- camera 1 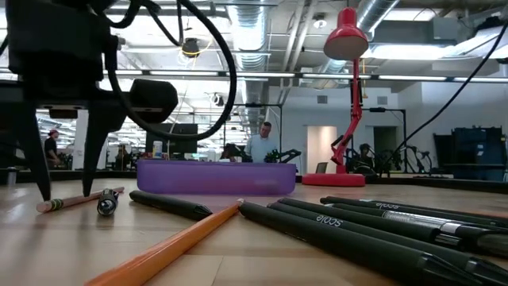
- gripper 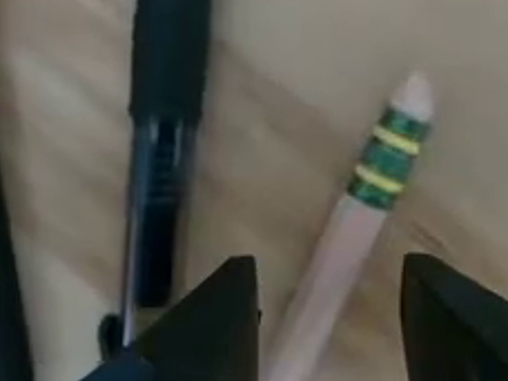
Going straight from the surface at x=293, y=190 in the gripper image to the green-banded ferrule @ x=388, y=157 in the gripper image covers 1.6 cm.
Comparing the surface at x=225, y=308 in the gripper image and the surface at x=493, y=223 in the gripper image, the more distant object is the surface at x=493, y=223 in the gripper image.
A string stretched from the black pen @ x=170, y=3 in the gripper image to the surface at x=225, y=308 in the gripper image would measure 4.8 cm.
